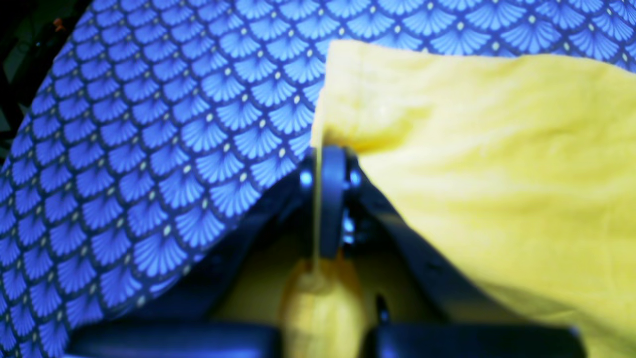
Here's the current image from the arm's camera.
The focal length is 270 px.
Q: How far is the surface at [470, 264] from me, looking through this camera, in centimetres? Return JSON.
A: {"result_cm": 12.1}
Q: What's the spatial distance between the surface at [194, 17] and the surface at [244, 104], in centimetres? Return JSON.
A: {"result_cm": 11.0}
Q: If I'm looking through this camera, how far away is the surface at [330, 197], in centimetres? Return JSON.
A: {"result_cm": 9.7}
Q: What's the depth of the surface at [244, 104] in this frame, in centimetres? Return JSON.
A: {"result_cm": 18.5}
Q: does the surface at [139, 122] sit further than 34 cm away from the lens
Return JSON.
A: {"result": false}
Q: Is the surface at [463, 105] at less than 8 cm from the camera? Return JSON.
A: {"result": false}
